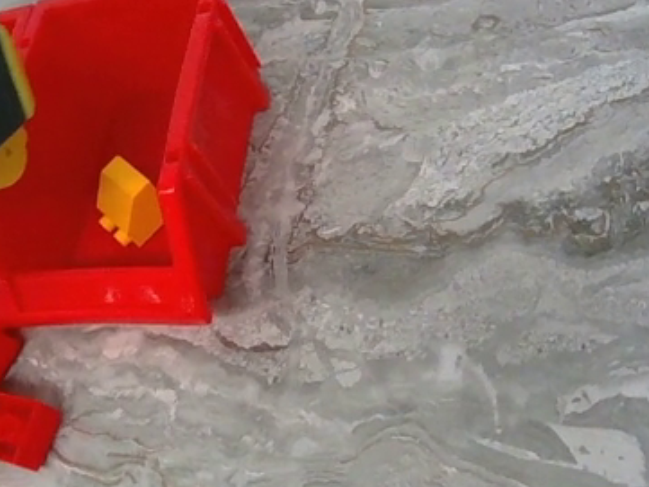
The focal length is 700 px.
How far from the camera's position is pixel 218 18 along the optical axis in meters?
0.348

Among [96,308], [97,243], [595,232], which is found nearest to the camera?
[595,232]

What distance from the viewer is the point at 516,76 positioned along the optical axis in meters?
0.367

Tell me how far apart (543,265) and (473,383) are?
0.204 ft

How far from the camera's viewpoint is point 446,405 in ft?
0.970

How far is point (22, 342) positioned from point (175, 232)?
144 mm

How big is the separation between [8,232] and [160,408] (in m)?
0.119

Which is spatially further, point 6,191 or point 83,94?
point 83,94

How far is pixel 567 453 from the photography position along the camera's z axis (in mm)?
272

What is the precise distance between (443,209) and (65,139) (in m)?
0.216

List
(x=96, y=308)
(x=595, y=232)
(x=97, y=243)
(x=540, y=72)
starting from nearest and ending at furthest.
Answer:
(x=595, y=232) → (x=96, y=308) → (x=540, y=72) → (x=97, y=243)

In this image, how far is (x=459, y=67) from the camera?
38.2cm

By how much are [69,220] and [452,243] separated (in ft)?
0.703

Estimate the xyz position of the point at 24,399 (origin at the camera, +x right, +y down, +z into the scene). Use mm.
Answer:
(-148, 77, 334)

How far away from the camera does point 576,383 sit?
0.284m

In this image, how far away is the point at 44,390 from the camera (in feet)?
1.193

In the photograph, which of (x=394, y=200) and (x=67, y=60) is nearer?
(x=394, y=200)

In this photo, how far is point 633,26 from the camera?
36.0 cm

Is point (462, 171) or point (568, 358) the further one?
point (462, 171)

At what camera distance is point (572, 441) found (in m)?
0.274

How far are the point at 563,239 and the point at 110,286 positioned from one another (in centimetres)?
20.8

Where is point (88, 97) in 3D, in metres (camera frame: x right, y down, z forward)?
(-0.142, -0.088, 0.421)

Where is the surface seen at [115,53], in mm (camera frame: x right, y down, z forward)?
(-122, -111, 411)
